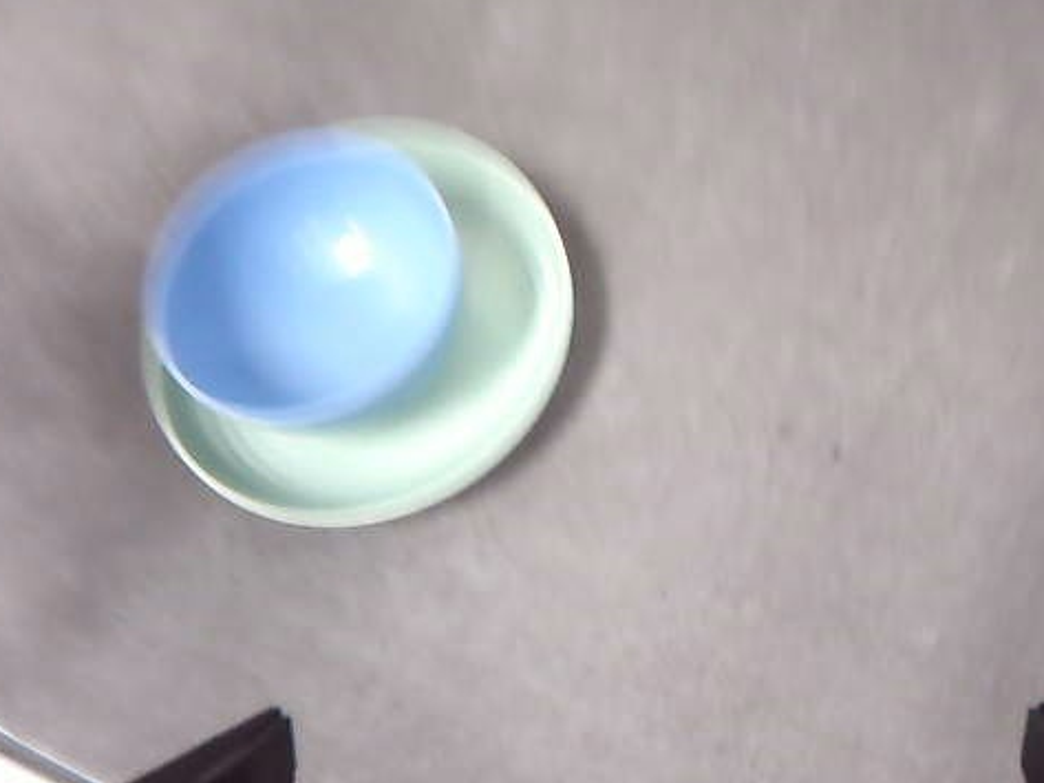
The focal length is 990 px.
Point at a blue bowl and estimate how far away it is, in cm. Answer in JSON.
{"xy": [303, 270], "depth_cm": 47.4}
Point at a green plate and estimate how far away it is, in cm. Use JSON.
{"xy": [387, 464], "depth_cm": 44.9}
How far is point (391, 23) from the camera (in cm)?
55.6
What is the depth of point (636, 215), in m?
0.495
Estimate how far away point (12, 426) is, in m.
0.491
